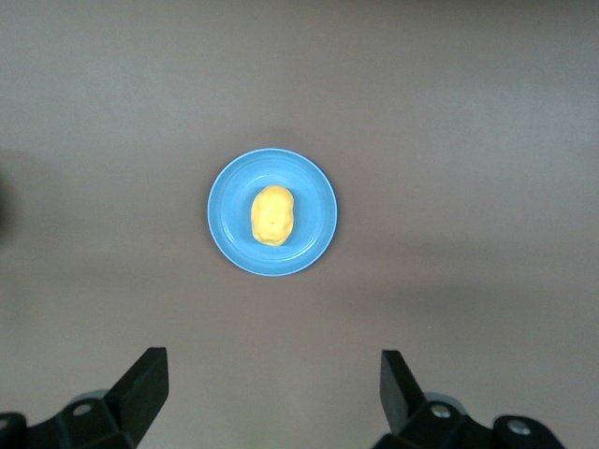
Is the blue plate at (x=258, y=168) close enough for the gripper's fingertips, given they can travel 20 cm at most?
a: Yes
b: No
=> b
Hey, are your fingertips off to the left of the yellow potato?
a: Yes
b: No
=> b
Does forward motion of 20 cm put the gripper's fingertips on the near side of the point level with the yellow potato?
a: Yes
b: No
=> a
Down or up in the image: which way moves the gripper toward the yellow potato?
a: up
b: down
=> a
